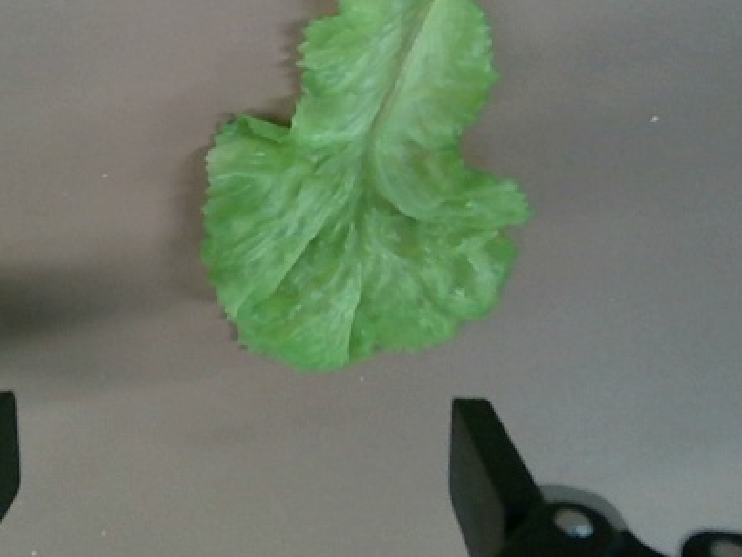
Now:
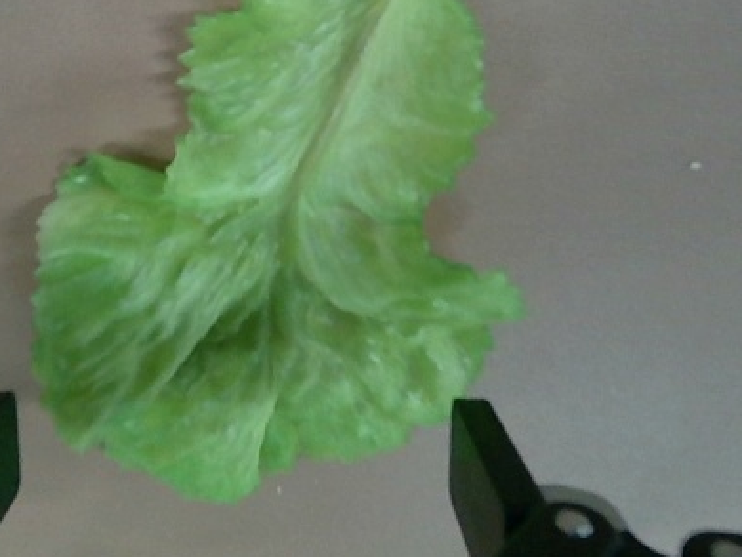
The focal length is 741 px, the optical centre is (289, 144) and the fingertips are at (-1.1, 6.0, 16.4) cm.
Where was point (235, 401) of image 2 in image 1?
[333, 291]
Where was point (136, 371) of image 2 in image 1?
[271, 254]
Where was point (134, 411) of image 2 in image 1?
[265, 296]
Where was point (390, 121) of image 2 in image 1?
[434, 83]
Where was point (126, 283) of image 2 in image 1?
[265, 195]
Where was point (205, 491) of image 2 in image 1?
[311, 359]
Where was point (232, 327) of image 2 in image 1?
[331, 234]
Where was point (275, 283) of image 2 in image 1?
[359, 204]
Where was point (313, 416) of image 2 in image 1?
[387, 310]
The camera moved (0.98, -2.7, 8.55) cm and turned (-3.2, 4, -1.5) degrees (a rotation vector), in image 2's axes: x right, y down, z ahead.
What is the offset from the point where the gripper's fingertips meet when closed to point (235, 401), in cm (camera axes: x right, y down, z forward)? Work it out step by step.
Match in image 1: (333, 291)
Lens distortion: small
With the camera's turn undone = (333, 291) rotated by (3.2, -4, 1.5) degrees = (278, 249)
Parallax in y = 249 - 401 = -152 px
Pixels from centre = 249 - 144 = 105 px
Depth = (focal length * move down - pixels from centre * move ahead) / parallax = (741 * (-2.7) - 105 * 8.55) / (-152) = (-2000.7 - 897.75) / (-152) = -2898.45 / (-152) = 19.1 cm
Right of the camera = (x - centre x) * depth / focal length = (235 - 289) * 19.1 / 741 = -1.4 cm
Down from the camera = (y - centre y) * depth / focal length = (401 - 144) * 19.1 / 741 = 6.6 cm
From the fingertips = (right, down, depth) - fingertips = (-1.4, 6.6, 19.1) - (-1.1, 6.0, 16.4) = (-0.3, 0.6, 2.7) cm
Would closing now pinch that exact spot? no
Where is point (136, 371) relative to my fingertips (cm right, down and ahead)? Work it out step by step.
Match in image 1: (271, 254)
Lens distortion: small
With the camera's turn undone = (271, 254) rotated by (3.2, -4, 1.5) degrees = (217, 211)
Parallax in y = 211 - 371 = -160 px
Pixels from centre = 211 - 144 = 67 px
Depth = (focal length * move down - pixels from centre * move ahead) / parallax = (741 * (-2.7) - 67 * 8.55) / (-160) = (-2000.7 - 572.85) / (-160) = -2573.55 / (-160) = 16.1 cm
Right of the camera = (x - centre x) * depth / focal length = (136 - 289) * 16.1 / 741 = -3.3 cm
Down from the camera = (y - centre y) * depth / focal length = (371 - 144) * 16.1 / 741 = 4.9 cm
From the fingertips = (right, down, depth) - fingertips = (-3.3, 4.9, 16.1) - (-1.1, 6.0, 16.4) = (-2.2, -1.1, -0.3) cm
Would closing now pinch that exact spot? maybe
